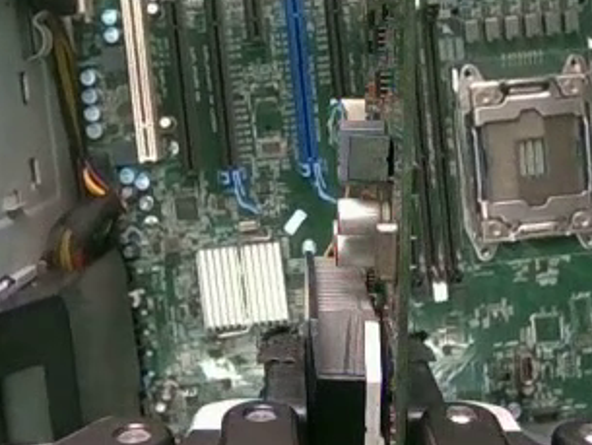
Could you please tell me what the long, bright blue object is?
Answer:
An expansion slot
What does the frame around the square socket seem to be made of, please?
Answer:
It seems to be made of silvery metal.
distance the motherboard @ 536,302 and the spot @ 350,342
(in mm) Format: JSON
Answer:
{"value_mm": 303}
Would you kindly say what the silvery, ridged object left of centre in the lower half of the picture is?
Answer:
A heat sink
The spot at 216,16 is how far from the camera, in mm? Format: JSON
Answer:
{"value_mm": 379}
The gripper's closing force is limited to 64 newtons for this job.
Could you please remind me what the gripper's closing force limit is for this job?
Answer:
The closing force limit is 64 newtons.
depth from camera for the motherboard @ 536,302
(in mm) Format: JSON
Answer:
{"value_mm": 409}
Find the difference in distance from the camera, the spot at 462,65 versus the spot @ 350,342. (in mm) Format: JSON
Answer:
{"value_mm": 258}
